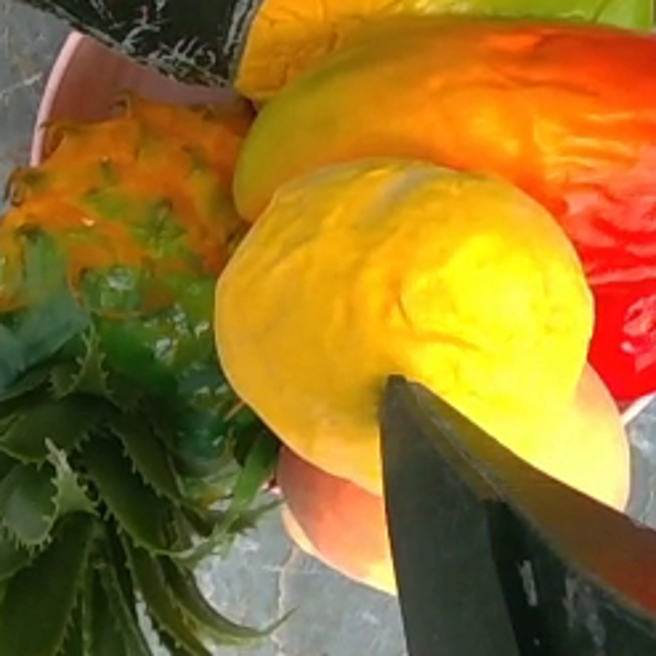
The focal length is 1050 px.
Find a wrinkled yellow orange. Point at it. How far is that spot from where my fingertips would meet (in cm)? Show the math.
Where the fingertips would meet: at (176, 403), depth ~ 14.9 cm
Wrinkled yellow orange: at (381, 266), depth ~ 16.0 cm
Forward = object depth - fingertip depth = 16.0 - 14.9 = 1.1 cm
Right of the fingertips ~ 3.1 cm
Down from the fingertips ~ -1.9 cm
Straight-line distance = sqrt(forward**2 + right**2 + down**2) = sqrt(1.1**2 + 3.1**2 + (-1.9)**2) = 3.8 cm
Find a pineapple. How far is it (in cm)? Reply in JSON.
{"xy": [123, 466], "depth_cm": 21.2}
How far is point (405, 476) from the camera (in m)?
0.131
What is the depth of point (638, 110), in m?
0.189
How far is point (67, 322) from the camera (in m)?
0.231
